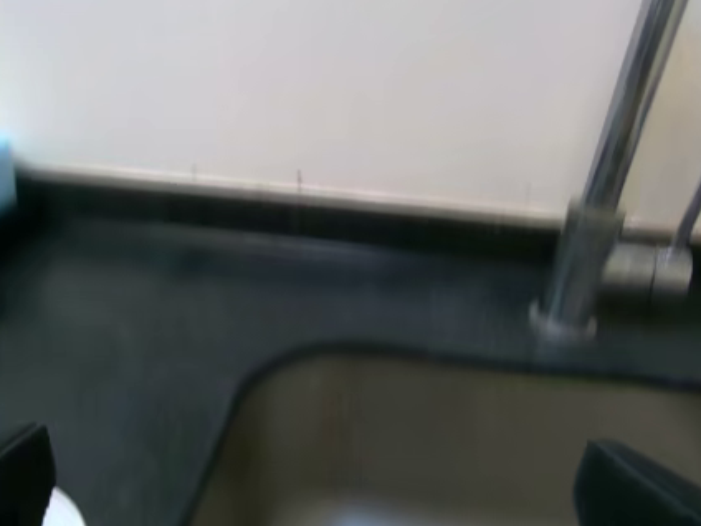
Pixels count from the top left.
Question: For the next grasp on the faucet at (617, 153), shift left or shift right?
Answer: Right

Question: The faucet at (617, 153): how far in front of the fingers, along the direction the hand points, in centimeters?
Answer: 26.2 cm

